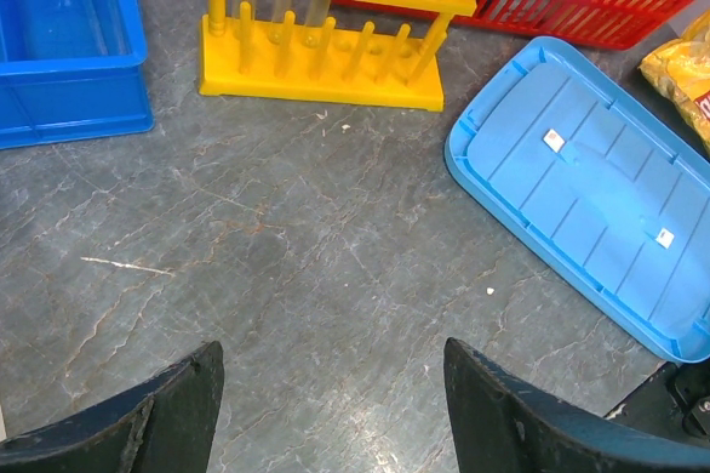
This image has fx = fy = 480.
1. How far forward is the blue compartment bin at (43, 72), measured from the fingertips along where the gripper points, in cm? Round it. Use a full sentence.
The forward offset of the blue compartment bin at (43, 72) from the gripper's fingertips along the gripper's axis is 22 centimetres.
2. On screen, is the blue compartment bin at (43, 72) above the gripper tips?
Yes.
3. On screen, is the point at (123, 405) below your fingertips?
Yes.
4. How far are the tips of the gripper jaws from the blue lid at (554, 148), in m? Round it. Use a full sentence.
The Euclidean distance from the gripper fingertips to the blue lid at (554, 148) is 0.44 metres.
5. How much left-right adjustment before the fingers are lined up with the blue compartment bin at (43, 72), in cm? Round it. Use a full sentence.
For the fingers to line up with the blue compartment bin at (43, 72), the hand should shift 19 centimetres to the left.
